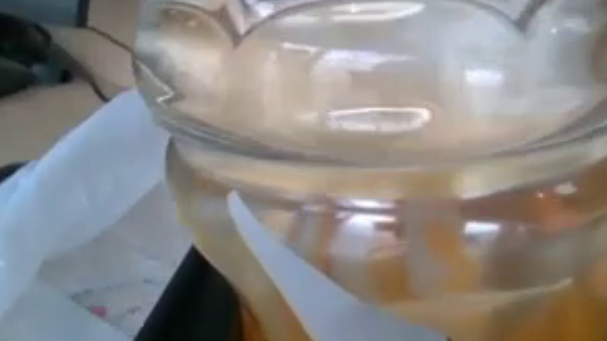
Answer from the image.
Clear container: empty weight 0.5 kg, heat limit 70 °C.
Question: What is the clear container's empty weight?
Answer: The clear container's empty weight is 0.5 kg.

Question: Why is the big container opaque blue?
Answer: It isn't; it's clear.

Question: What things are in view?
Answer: A clear container with orange contents, white crumpled material, a black object and a dark cable are in view.

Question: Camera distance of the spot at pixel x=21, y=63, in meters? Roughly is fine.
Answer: 0.83 m

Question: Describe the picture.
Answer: A blurry close-up shows a clear, shiny container with something orange inside, next to crumpled white material and a black object.

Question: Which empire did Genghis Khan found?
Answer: The Mongol Empire

